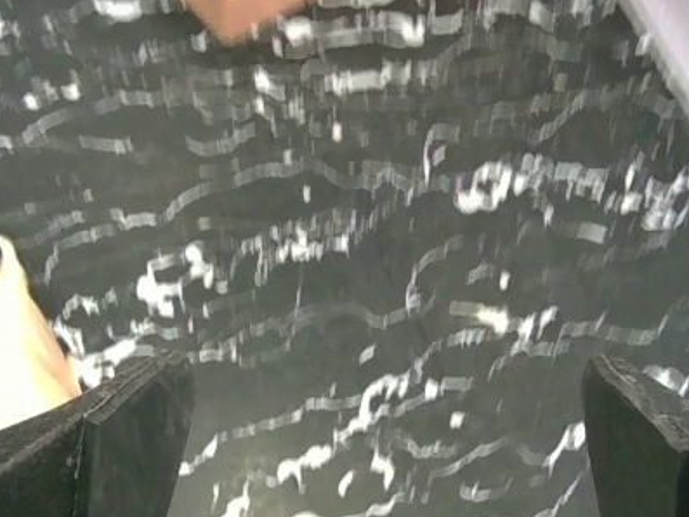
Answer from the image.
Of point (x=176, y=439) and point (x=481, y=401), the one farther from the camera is point (x=481, y=401).
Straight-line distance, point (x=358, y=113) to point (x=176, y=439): 0.360 m.
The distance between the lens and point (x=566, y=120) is 0.499 m.
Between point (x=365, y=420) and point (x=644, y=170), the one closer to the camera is point (x=365, y=420).
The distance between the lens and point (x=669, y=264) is 0.460 m.
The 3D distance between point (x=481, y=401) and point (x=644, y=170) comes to 0.206 m.
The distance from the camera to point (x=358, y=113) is 0.476 m.
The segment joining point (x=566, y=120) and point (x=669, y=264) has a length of 0.119 m.
